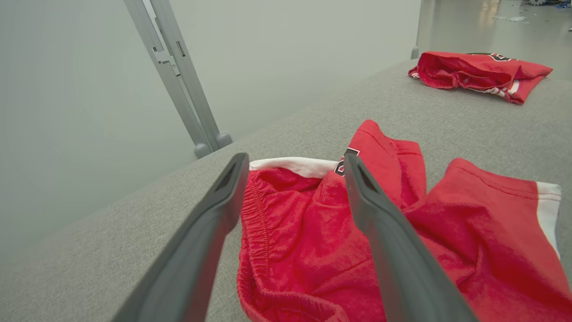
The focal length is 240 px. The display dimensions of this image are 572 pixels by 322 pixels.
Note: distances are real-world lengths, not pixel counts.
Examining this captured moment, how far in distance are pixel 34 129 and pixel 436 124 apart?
2.428 feet

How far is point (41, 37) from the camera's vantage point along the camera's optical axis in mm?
402

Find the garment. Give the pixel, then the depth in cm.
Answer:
(308, 253), 17.8 cm

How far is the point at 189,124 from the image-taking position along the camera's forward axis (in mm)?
634

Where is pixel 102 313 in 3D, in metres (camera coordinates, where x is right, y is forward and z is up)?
(-0.161, 0.207, -0.134)

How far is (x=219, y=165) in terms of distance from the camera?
35.4cm

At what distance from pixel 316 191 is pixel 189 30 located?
1.713 ft

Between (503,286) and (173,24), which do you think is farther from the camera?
(173,24)

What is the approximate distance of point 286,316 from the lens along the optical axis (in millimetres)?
154

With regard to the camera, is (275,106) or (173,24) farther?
(275,106)

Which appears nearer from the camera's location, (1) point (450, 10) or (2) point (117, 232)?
(2) point (117, 232)

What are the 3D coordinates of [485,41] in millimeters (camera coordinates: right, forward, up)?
(1580, 1722, 943)

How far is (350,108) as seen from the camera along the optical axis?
0.41m

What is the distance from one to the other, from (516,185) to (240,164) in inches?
9.55

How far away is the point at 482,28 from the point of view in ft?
6.50

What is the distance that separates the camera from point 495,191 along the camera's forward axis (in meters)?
0.19

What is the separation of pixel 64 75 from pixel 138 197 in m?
0.34

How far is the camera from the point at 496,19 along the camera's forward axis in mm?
2125
